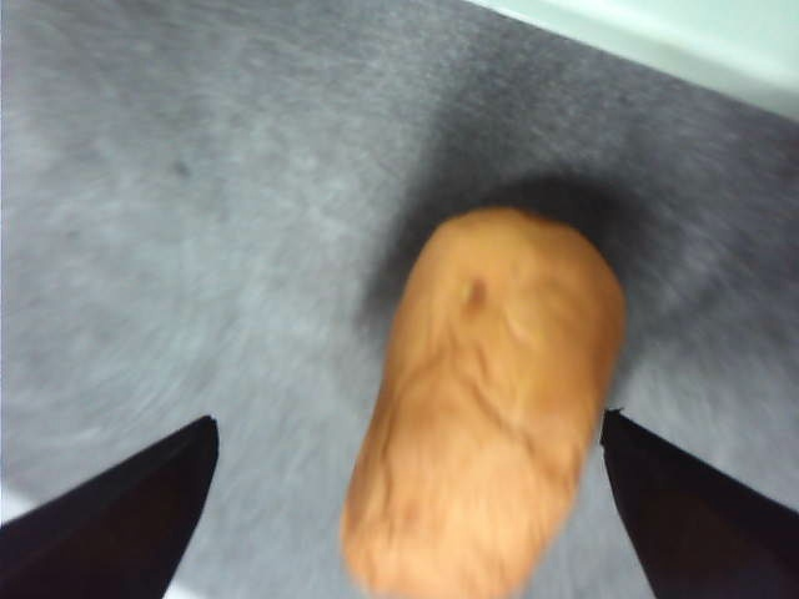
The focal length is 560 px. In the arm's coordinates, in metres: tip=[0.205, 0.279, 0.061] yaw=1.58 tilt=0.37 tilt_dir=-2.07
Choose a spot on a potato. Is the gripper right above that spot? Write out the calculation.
Potato: at (493, 399)
Going straight down, the gripper lands at: (414, 432)
Error right in the picture ~ 0.019 m
Error up in the picture ~ 0.014 m
Picture right, in the arm's axes = (cos(yaw), sin(yaw)) = (cos(1.58), sin(1.58)) = (-0.009, 1.000)
Picture up, in the arm's axes = (-sin(yaw), cos(yaw)) = (-1.000, -0.009)
Move = error right * picture right + error up * picture up = 0.019 * (-0.009, 1.000) + 0.014 * (-1.000, -0.009) = (-0.014, 0.019) m
Goal = tip + move = (0.205, 0.279) + (-0.014, 0.019) = (0.191, 0.298) m
Distance to move = sqrt((-0.014)**2 + 0.019**2) = 0.024 m
Lined up (within 0.02 m)? 0.024 >= 0.02, so no
